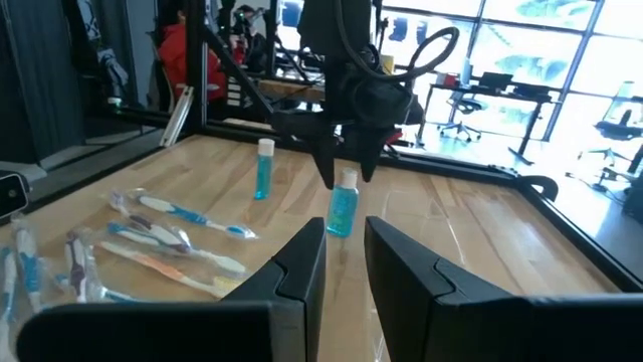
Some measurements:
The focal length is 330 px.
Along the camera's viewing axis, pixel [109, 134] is 308 cm out.
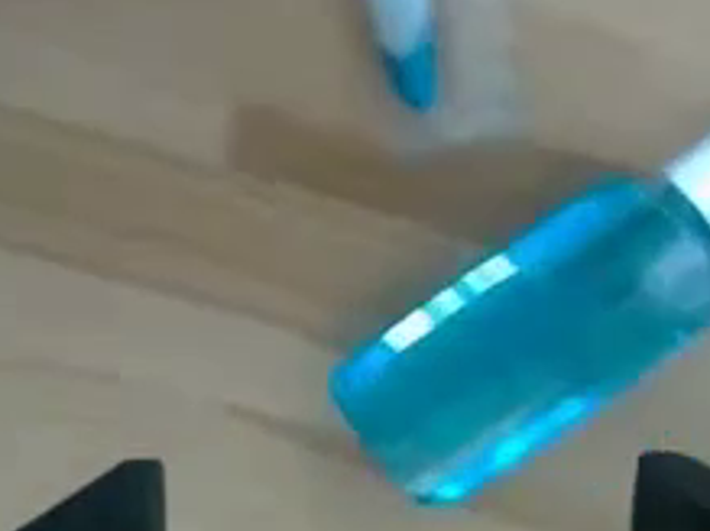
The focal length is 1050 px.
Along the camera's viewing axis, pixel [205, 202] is 20 cm out.
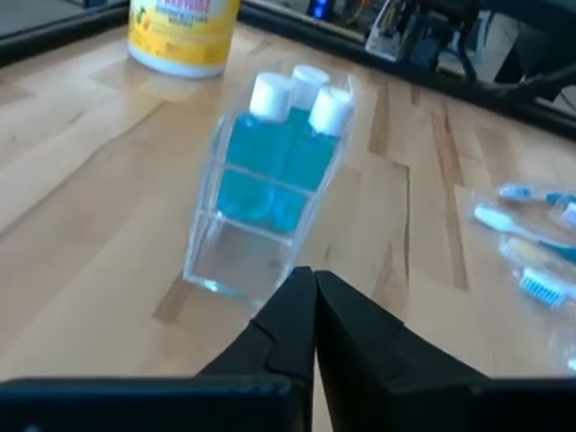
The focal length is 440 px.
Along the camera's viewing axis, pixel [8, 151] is 27 cm out.
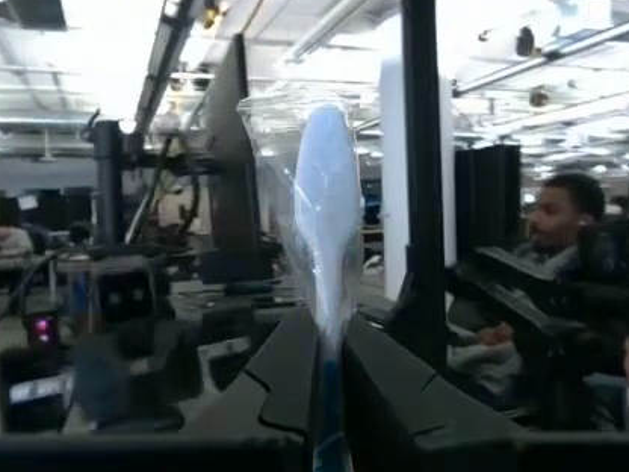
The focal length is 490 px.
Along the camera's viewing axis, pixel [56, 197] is 442 cm out.
